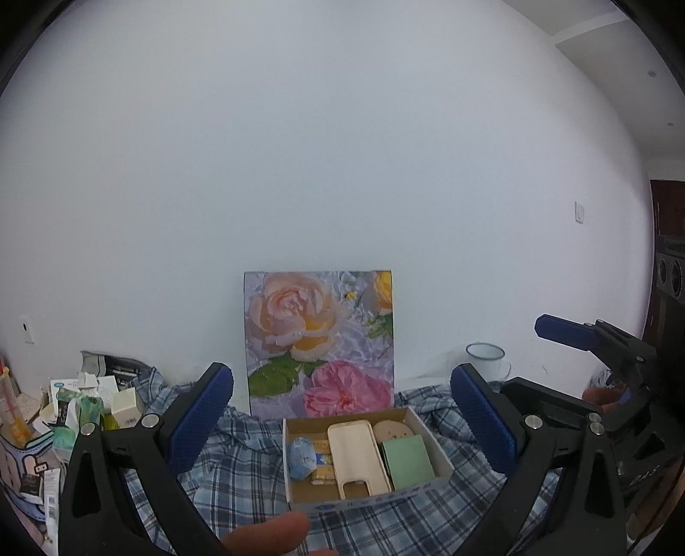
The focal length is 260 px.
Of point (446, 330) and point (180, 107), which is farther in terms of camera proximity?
point (446, 330)

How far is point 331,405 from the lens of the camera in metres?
0.488

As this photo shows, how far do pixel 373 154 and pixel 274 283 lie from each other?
1.153 feet

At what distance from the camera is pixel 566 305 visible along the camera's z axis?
31.37 inches

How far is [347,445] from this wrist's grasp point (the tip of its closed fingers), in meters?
0.315

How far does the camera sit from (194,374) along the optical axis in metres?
0.516

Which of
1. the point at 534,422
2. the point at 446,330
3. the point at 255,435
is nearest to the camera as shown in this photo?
the point at 534,422

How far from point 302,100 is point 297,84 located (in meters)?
0.051

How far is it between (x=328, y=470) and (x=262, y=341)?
10.46 inches

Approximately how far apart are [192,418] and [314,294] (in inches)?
17.13

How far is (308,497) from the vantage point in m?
0.288

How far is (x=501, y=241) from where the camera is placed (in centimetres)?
65.1

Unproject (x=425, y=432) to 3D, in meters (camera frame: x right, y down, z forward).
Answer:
(0.143, 0.247, 0.389)

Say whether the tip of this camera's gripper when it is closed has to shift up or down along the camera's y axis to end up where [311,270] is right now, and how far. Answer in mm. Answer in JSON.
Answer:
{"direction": "up", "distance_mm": 74}

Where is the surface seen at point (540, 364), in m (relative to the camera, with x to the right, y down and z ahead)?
(0.786, 0.301, 0.799)

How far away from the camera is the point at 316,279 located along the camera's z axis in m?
0.508

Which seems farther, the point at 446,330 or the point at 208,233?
the point at 446,330

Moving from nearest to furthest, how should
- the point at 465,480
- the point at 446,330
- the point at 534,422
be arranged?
the point at 534,422 → the point at 465,480 → the point at 446,330

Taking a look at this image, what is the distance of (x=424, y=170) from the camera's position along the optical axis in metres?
0.564

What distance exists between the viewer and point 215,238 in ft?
1.583

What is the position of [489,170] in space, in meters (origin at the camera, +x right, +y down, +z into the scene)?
(0.419, -0.338, 0.608)

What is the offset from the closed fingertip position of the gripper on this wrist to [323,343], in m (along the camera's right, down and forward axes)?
(-0.035, 0.069, 0.367)

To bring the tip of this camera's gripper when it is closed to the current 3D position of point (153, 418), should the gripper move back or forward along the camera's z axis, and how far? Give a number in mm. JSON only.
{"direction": "back", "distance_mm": 69}

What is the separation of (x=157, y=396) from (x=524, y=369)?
3.609 feet

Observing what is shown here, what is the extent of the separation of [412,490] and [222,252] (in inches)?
21.12

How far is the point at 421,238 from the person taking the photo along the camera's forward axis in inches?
23.20
